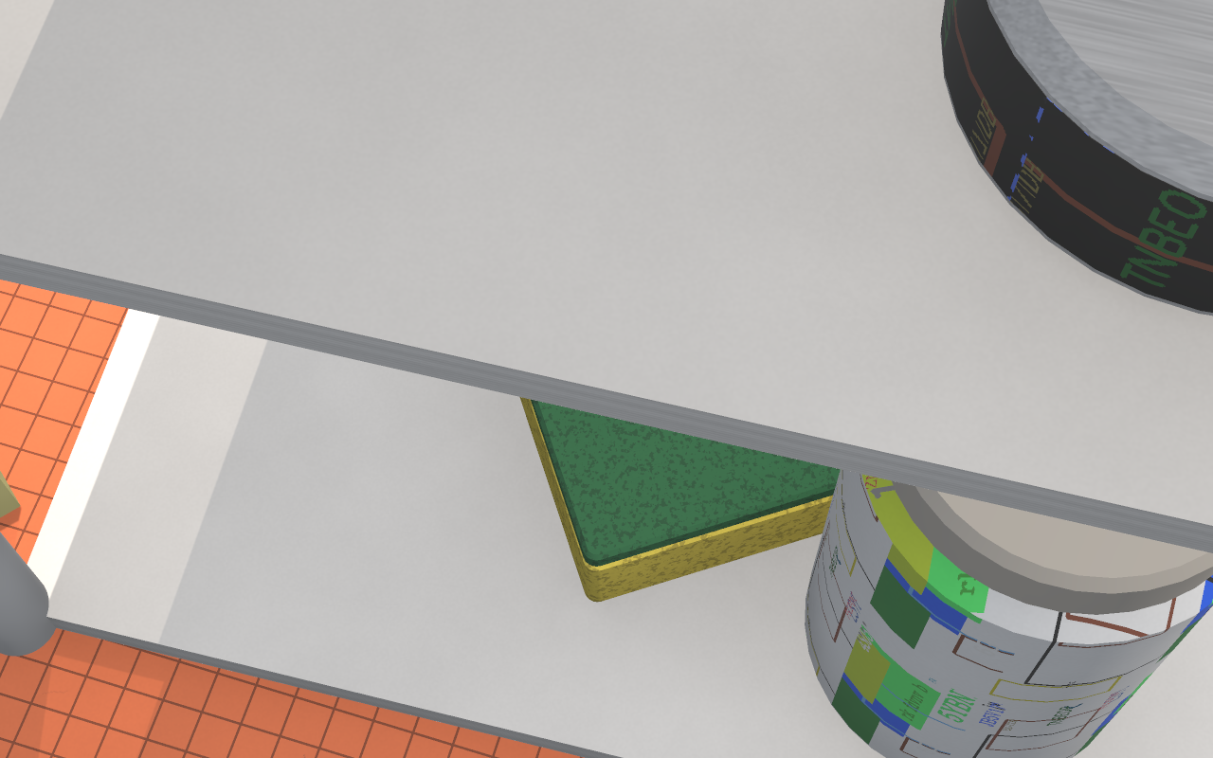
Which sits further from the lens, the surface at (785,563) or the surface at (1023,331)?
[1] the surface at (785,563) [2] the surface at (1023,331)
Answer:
1
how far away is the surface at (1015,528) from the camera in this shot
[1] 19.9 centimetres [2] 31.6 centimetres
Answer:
2
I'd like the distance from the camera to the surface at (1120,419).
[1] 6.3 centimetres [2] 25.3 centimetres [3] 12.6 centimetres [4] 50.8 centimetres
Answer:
2
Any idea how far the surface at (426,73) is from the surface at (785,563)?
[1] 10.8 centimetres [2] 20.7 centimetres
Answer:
2
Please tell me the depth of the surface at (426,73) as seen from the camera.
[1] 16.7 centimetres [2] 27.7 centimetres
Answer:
2
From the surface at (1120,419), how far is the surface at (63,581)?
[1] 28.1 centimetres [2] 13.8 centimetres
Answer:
1
